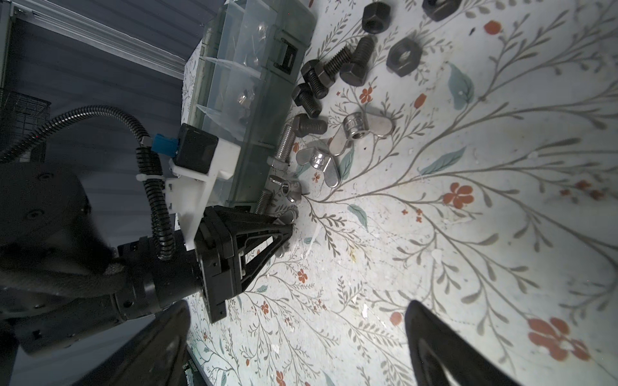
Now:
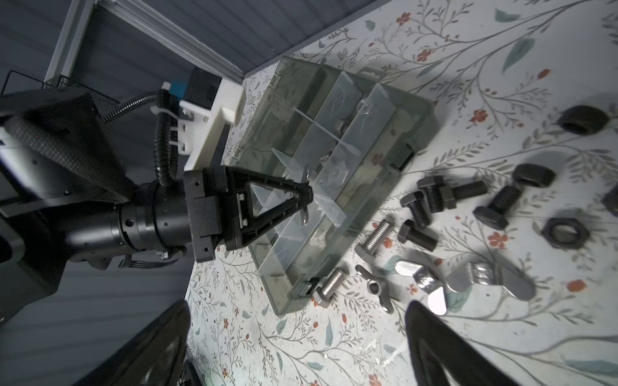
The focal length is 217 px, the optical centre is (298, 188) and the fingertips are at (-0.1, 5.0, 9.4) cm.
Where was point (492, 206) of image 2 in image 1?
[353, 61]
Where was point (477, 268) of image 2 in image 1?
[347, 123]
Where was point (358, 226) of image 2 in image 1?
[271, 143]
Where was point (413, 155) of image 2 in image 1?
[299, 53]
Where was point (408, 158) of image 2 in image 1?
[290, 55]
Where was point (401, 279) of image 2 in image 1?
[307, 173]
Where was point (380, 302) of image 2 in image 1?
[294, 201]
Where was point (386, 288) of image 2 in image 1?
[299, 187]
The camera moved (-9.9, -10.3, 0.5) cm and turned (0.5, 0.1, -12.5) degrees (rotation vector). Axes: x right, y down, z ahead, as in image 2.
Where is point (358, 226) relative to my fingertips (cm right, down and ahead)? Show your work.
Same point in image 1: (271, 143)
Lens distortion: small
With the camera's turn undone = (271, 143) rotated by (-0.5, -0.1, 12.5) degrees = (281, 140)
Parallax in y = 140 - 226 = -86 px
Pixels from centre = 140 - 188 = -48 px
Depth = (focal length * move down - pixels from centre * move ahead) / parallax = (217 * (-10.3) - (-48) * 0.5) / (-86) = (-2235.1 - (-24)) / (-86) = -2211.1 / (-86) = 25.7 cm
Right of the camera ~ 7.1 cm
Down from the camera ~ 4.3 cm
Offset = (right, down, depth) - fingertips = (7.1, 4.3, 25.7) - (-0.1, 5.0, 9.4) = (7.2, -0.7, 16.3) cm
Would closing now pinch that exact spot? no
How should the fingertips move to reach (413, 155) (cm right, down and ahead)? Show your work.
Same point in image 1: (299, 53)
Lens distortion: small
With the camera's turn undone = (299, 53) rotated by (-0.5, -0.1, 12.5) degrees = (327, 59)
Parallax in y = 59 - 155 = -96 px
Pixels from centre = 59 - 188 = -129 px
Depth = (focal length * move down - pixels from centre * move ahead) / parallax = (217 * (-10.3) - (-129) * 0.5) / (-96) = (-2235.1 - (-64.5)) / (-96) = -2170.6 / (-96) = 22.6 cm
Right of the camera ~ 12.0 cm
Down from the camera ~ -3.2 cm
Offset = (right, down, depth) - fingertips = (12.0, -3.2, 22.6) - (-0.1, 5.0, 9.4) = (12.1, -8.2, 13.2) cm
Would closing now pinch that exact spot? no
